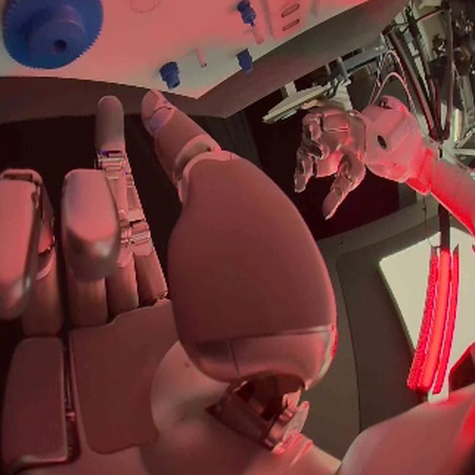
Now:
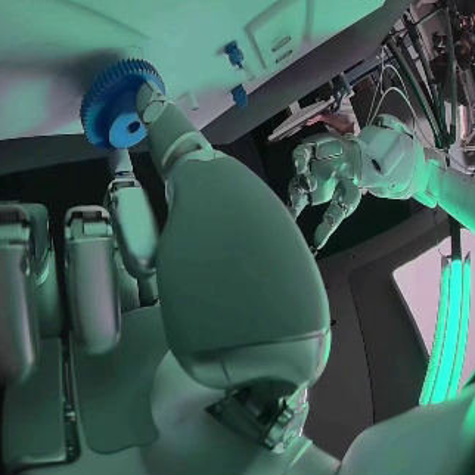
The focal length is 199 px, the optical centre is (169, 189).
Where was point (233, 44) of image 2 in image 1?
[246, 3]
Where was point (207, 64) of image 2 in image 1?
[219, 19]
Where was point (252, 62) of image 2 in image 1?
[262, 25]
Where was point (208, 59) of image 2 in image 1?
[221, 14]
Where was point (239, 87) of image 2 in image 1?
[245, 52]
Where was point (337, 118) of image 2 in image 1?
[332, 105]
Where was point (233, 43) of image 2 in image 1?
[246, 1]
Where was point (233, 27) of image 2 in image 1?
out of view
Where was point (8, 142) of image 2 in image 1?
[13, 80]
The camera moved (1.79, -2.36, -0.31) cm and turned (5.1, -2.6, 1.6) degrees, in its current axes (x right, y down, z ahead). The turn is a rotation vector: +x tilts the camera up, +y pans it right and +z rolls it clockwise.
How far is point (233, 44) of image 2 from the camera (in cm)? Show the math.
Same point in image 1: (246, 3)
Lens distortion: too large to triangulate
Depth ≈ 16.1 cm
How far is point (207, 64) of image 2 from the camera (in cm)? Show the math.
Same point in image 1: (219, 19)
Lens distortion: too large to triangulate
Depth ≈ 18.1 cm
